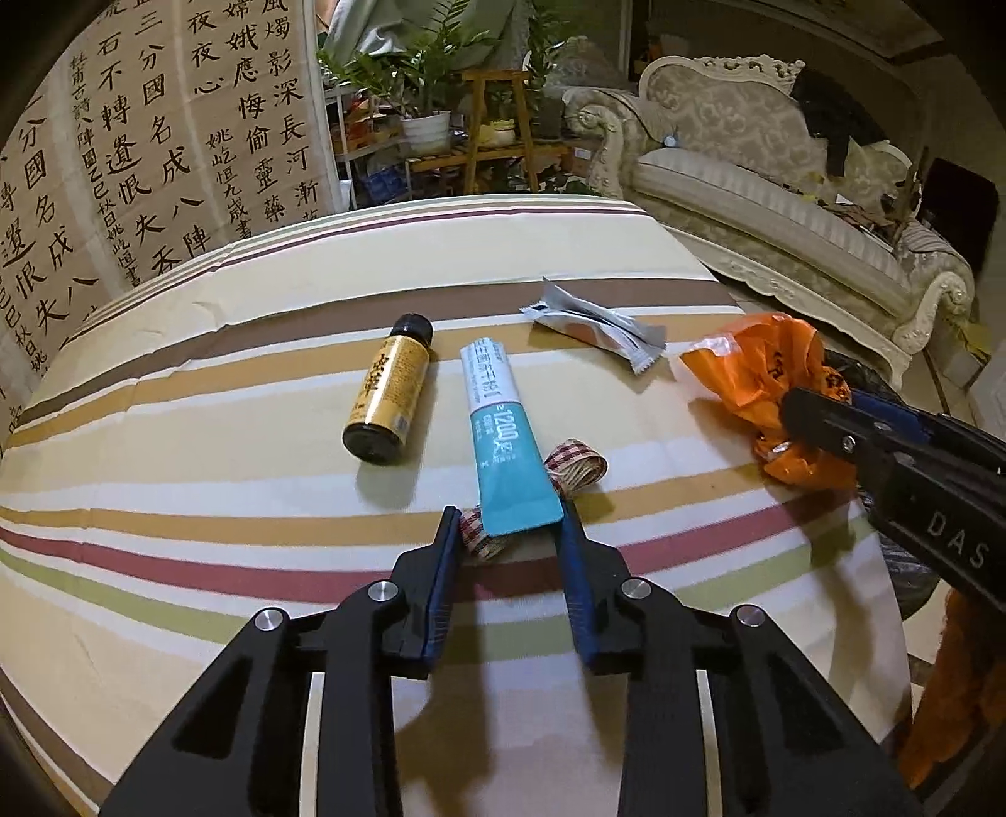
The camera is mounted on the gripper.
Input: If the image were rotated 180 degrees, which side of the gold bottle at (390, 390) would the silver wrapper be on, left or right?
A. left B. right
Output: A
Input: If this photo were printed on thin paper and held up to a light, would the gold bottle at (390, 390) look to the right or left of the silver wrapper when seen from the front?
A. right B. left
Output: B
